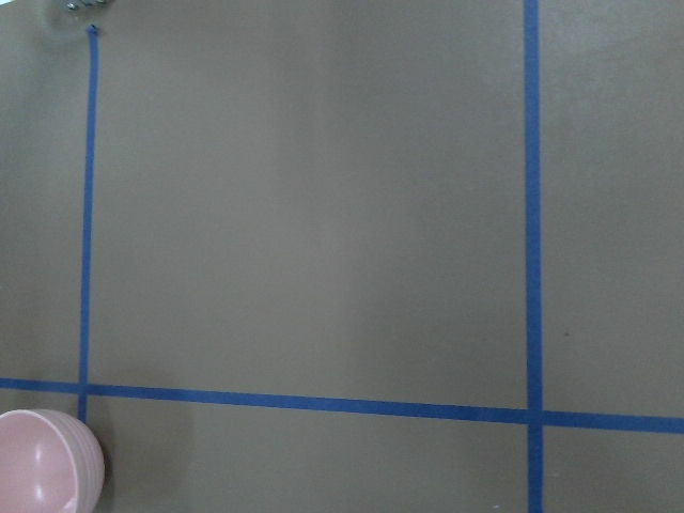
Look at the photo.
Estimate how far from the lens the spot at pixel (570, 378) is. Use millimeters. Looks like 341 mm.
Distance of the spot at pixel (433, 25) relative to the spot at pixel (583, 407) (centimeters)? 29.8 cm or so.
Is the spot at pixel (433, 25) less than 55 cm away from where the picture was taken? Yes.
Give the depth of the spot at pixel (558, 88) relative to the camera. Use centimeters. It's 35.5 cm away.
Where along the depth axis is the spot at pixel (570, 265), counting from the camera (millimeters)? Depth: 346 mm.
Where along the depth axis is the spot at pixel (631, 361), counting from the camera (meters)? About 0.335 m from the camera.
